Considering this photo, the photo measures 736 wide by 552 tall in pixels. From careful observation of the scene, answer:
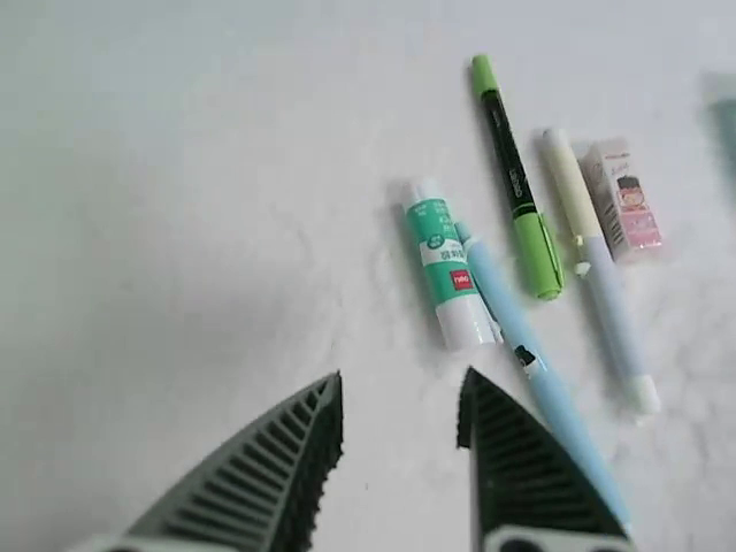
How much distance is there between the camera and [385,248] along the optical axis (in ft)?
0.698

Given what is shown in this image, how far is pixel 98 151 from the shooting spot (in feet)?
0.725

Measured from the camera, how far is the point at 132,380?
0.661 feet

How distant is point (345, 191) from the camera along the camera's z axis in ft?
0.715

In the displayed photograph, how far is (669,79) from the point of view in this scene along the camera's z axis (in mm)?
231

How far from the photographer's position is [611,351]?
0.205 metres

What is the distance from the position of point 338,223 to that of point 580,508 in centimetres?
15.1

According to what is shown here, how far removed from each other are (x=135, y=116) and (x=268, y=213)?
0.072 metres

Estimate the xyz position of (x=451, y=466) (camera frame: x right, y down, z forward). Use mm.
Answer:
(35, 73, 196)

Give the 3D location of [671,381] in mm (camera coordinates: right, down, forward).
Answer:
(121, 43, 204)

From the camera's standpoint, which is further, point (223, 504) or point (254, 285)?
point (254, 285)

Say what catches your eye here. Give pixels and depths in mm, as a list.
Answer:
- glue stick [446,270]: 196 mm

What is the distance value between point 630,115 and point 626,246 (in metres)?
0.063

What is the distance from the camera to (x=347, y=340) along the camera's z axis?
20.5 cm

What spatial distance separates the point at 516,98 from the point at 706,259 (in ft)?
0.335

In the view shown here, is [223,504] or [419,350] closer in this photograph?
[223,504]

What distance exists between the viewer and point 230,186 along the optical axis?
218mm
